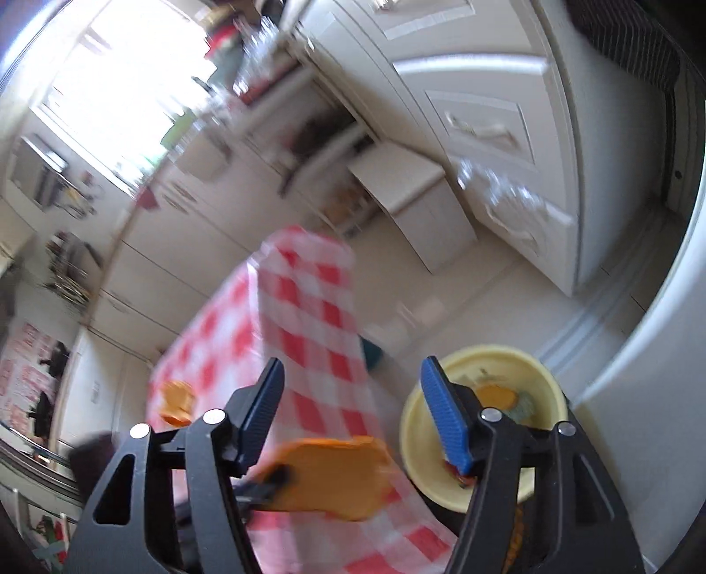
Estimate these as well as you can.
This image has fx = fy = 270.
Looking through the camera, the worktop seen at [213, 335] is about 42.5 centimetres away.
The camera is separated from the spot at [397, 204] by 57.8 centimetres.
The range from the camera to the spot at [393, 527] is 25.1 centimetres.
